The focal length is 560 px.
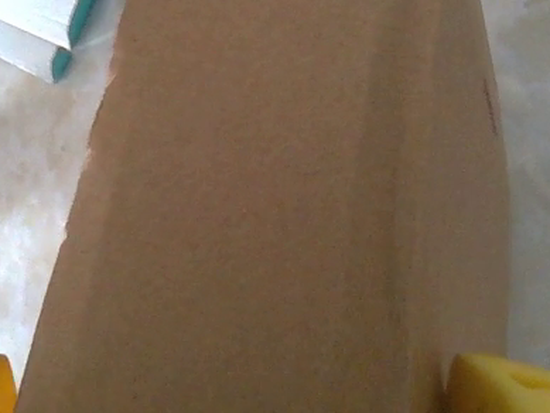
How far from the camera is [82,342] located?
0.248 ft

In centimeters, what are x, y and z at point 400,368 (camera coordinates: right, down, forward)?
(1.6, 2.1, 7.5)

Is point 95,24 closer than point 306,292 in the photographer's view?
No

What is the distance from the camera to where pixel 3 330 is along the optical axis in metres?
0.358

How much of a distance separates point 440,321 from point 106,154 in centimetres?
6.0

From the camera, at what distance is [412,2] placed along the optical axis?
0.089 metres

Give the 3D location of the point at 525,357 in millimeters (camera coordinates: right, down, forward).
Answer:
(97, 58, 228)

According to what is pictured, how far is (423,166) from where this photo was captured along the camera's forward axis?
84 mm

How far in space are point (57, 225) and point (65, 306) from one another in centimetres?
30.0

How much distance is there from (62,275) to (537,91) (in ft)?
0.740

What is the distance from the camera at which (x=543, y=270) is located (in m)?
0.230

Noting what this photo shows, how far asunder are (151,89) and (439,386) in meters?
0.067

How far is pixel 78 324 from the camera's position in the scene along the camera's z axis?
0.076 meters

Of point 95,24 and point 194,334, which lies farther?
point 95,24

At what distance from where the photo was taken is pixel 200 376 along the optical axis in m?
0.074

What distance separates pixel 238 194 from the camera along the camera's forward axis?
0.081 metres

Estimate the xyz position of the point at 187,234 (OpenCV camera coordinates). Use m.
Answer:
(-0.013, 0.004, 0.080)

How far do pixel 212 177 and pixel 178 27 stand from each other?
0.026 metres

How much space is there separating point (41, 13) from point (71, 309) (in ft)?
1.314

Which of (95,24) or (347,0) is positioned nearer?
(347,0)

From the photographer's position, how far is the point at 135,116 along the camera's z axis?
83 millimetres
